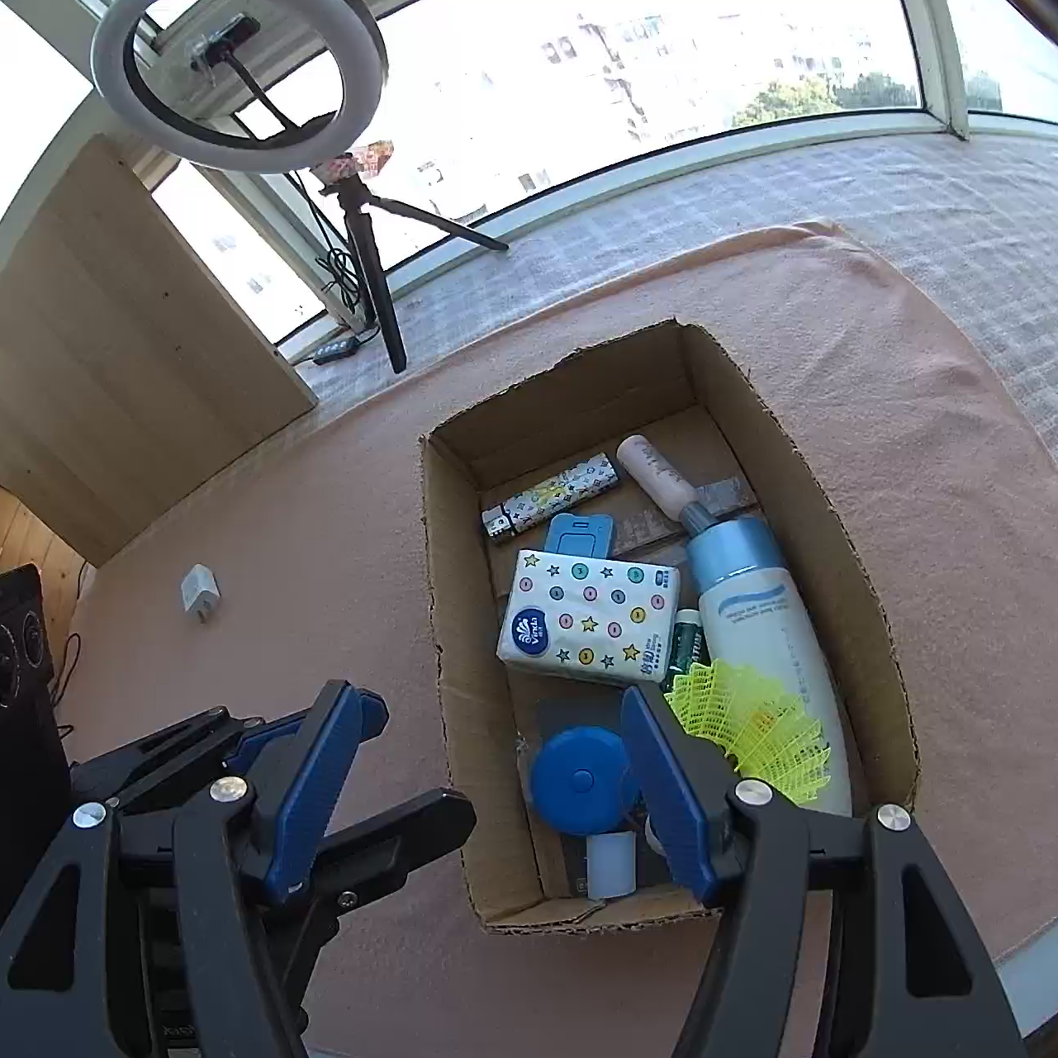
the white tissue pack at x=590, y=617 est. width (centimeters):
7.4
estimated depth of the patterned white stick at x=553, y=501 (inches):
11.1
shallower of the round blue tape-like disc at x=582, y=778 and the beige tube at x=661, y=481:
round blue tape-like disc
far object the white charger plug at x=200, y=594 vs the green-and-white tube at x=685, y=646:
white charger plug
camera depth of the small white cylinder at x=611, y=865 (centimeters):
18.2
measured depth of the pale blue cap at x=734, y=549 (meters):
0.206
